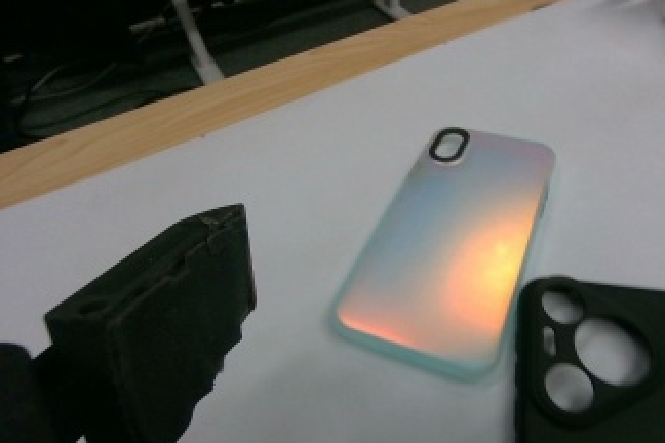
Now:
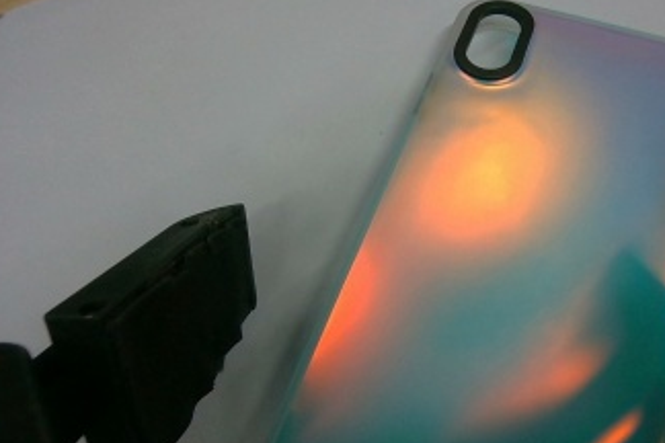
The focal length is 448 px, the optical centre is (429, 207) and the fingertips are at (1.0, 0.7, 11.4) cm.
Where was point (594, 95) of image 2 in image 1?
[496, 168]
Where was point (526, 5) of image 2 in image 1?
[467, 129]
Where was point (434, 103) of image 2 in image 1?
[417, 173]
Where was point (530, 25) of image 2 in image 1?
[467, 138]
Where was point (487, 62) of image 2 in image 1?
[445, 154]
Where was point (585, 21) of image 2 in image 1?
[496, 135]
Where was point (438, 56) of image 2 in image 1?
[421, 153]
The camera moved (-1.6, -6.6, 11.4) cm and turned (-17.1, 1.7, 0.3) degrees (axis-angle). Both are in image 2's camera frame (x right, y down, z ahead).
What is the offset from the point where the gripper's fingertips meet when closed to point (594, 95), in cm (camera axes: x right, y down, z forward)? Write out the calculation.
Match in image 1: (496, 168)
Lens distortion: small
With the camera's turn undone = (496, 168) rotated by (17.1, -1.7, -0.3) degrees = (486, 25)
Shift in x = 486 - 594 = -108 px
Pixels from centre = 486 - 429 = 57 px
Depth = (focal length · move right - pixels from centre · move ahead) / shift = (448 · (-1.6) - 57 · 11.4) / (-108) = (-716.8 - 649.8) / (-108) = -1366.6 / (-108) = 12.7 cm
Right of the camera = (x - centre x) · depth / focal length = (594 - 429) · 12.7 / 448 = 4.7 cm
Down from the camera = (y - centre y) · depth / focal length = (95 - 207) · 12.7 / 448 = -3.2 cm
From the fingertips = (right, down, depth) - fingertips = (4.7, -3.2, 12.7) - (1.0, 0.7, 11.4) = (3.7, -3.9, 1.3) cm
Would closing now pinch that exact spot? no
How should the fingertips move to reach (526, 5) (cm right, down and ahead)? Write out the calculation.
Match in image 1: (467, 129)
Lens distortion: small
With the camera's turn undone = (467, 129) rotated by (17.1, -1.7, -0.3) degrees = (456, -21)
Shift in x = 456 - 526 = -70 px
Pixels from centre = 456 - 429 = 27 px
Depth = (focal length · move right - pixels from centre · move ahead) / shift = (448 · (-1.6) - 27 · 11.4) / (-70) = (-716.8 - 307.8) / (-70) = -1024.6 / (-70) = 14.6 cm
Right of the camera = (x - centre x) · depth / focal length = (526 - 429) · 14.6 / 448 = 3.2 cm
Down from the camera = (y - centre y) · depth / focal length = (5 - 207) · 14.6 / 448 = -6.6 cm
From the fingertips = (right, down, depth) - fingertips = (3.2, -6.6, 14.6) - (1.0, 0.7, 11.4) = (2.2, -7.3, 3.2) cm
Would closing now pinch that exact spot? no
